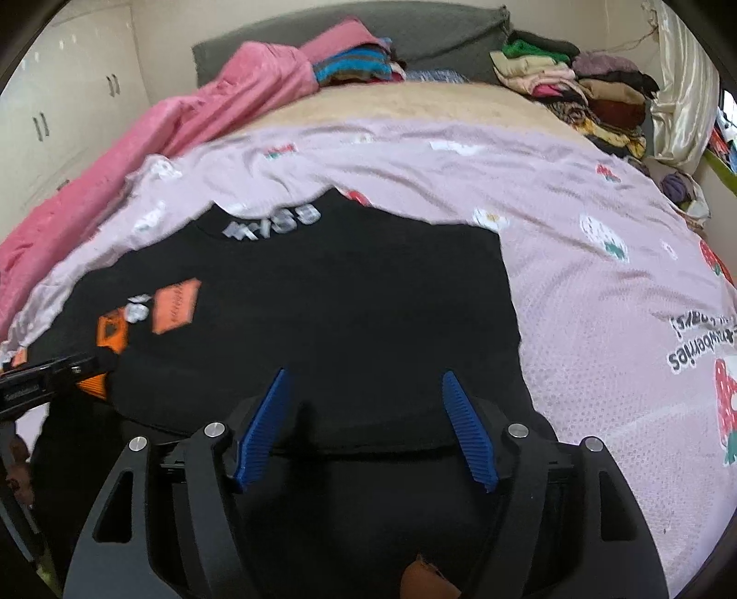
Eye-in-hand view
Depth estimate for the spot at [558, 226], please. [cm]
23.5 centimetres
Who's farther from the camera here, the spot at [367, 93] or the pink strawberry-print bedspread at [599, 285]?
the spot at [367, 93]
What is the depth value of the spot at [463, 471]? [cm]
11.0 centimetres
